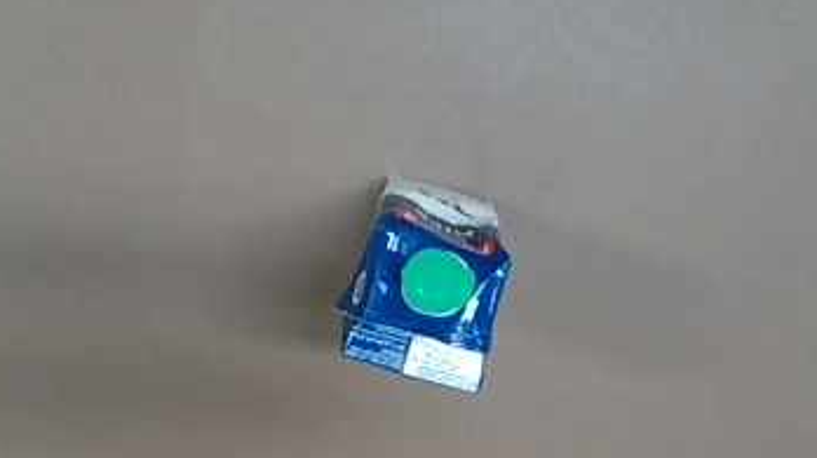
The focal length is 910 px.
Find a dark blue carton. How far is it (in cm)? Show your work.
Pixel: (419, 306)
Edge pixels: (360, 264), (498, 300)
Size in the image = sqrt((498 - 360)**2 + (300 - 264)**2) = 143 px
True size ~ 7.2 cm
Depth = focal length * true size / size in the image = 910 * 7.2 / 143 = 45.8 cm
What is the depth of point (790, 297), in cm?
64.8
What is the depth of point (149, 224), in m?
0.64
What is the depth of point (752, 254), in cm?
64.2
